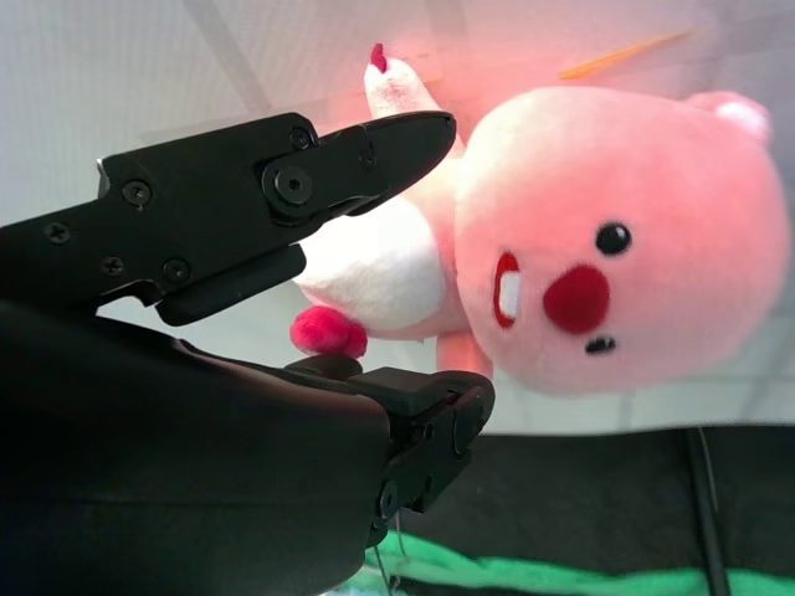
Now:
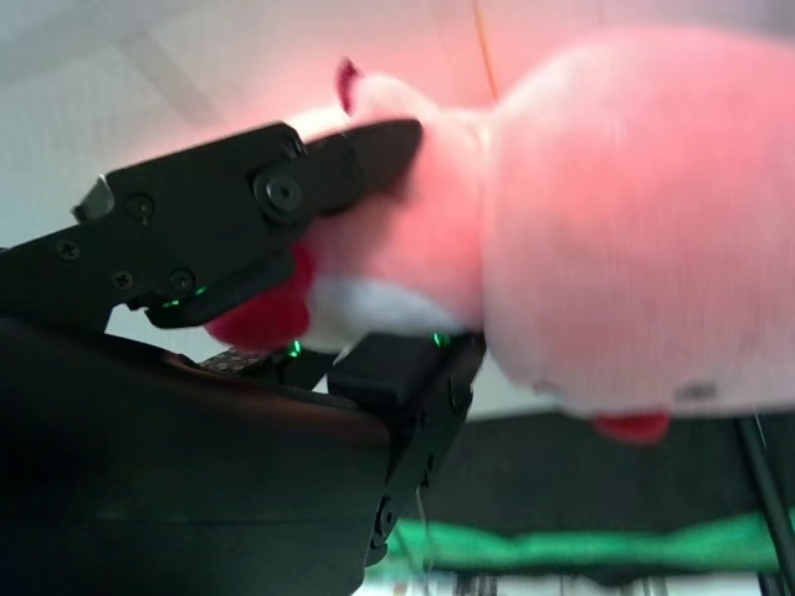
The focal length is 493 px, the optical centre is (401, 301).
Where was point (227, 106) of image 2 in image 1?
hidden
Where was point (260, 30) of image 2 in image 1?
hidden
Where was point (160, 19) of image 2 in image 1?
hidden
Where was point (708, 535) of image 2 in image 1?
[652, 583]
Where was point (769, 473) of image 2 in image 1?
[714, 535]
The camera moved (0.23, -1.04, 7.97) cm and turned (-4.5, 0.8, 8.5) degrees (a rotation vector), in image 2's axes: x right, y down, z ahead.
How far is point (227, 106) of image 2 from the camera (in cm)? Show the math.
Match in image 1: hidden, so can't triangulate
Depth by eye ~ 15.4 cm
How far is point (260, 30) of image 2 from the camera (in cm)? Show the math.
Match in image 1: hidden, so can't triangulate
Depth by eye ~ 13.4 cm
